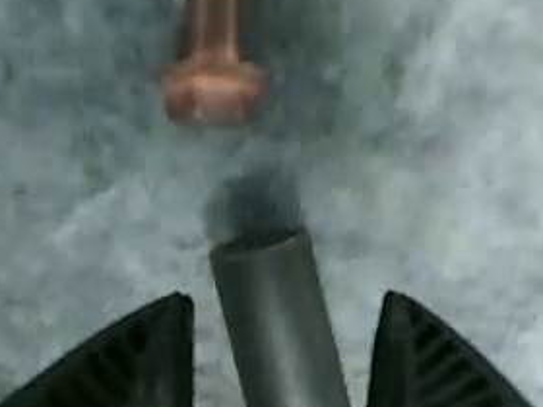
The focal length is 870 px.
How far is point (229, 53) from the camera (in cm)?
14.4
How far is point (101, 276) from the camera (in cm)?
15.4
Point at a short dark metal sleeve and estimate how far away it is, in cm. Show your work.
Pixel: (278, 330)
Edges: (231, 348), (330, 322)
Size in pixels = sqrt((330 - 231)^2 + (348 - 322)^2) = 102 px
Real size: about 1.6 cm
Depth = focal length * real size / size in pixels = 870 * 1.6 / 102 = 13.6 cm
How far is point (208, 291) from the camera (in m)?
0.156
